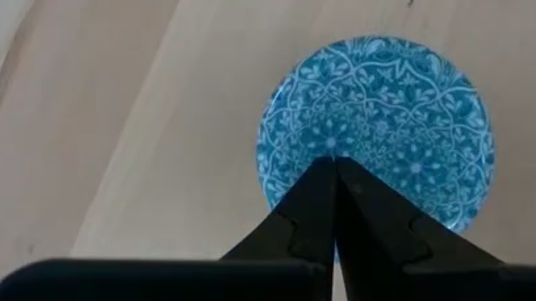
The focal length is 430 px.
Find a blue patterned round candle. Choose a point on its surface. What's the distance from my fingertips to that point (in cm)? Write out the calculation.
Where the fingertips would meet: pixel (331, 176), depth ≈ 11.0 cm
Blue patterned round candle: pixel (376, 103), depth ≈ 10.4 cm
Forward = object depth − fingertip depth = 10.4 − 11.0 = -0.6 cm
Right of the fingertips ≈ 1.1 cm
Down from the fingertips ≈ -1.9 cm
Distance = √(forward² + right² + down²) = √((-0.6)² + 1.1² + (-1.9)²) = 2.3 cm
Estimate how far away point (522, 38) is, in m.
0.134
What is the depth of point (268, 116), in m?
0.106
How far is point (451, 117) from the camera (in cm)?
10.3
